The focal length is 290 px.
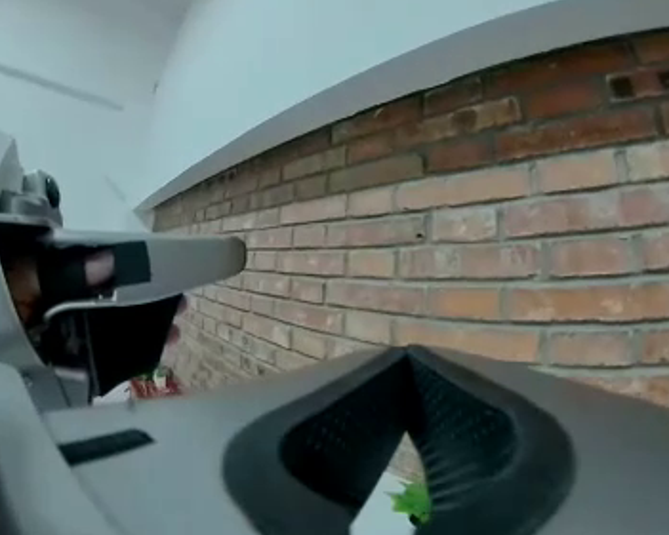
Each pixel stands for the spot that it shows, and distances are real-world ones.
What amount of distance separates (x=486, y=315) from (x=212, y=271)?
0.357 meters

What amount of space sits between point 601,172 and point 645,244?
109 millimetres

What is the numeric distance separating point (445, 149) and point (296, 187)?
0.393 m

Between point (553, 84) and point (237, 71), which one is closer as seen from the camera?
point (553, 84)

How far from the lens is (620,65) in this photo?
0.201 meters

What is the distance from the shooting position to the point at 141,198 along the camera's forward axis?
1.511 metres

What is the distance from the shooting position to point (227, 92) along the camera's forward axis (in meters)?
0.730

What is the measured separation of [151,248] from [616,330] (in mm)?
443

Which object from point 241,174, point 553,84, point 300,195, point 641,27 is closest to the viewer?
point 641,27

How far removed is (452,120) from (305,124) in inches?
12.40

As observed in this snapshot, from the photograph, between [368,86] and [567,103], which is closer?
[567,103]

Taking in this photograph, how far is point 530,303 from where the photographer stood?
0.328 m

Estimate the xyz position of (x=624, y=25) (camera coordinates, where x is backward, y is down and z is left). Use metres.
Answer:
(-0.152, -0.282, -0.339)

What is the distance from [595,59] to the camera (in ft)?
0.737

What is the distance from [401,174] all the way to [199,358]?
1059 millimetres

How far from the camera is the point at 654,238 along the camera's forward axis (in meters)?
0.210

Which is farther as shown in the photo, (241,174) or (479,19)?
(241,174)

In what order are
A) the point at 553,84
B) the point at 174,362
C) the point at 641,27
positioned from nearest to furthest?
the point at 641,27 → the point at 553,84 → the point at 174,362

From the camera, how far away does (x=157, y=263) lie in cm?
13.0

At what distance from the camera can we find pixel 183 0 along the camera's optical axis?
5.475 ft

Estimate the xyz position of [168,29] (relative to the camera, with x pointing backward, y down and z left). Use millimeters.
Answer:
(-1776, -1795, 1476)

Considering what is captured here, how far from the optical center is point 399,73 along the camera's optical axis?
35.6cm

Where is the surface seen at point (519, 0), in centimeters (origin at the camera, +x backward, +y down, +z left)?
(-19.0, -29.7, -19.6)
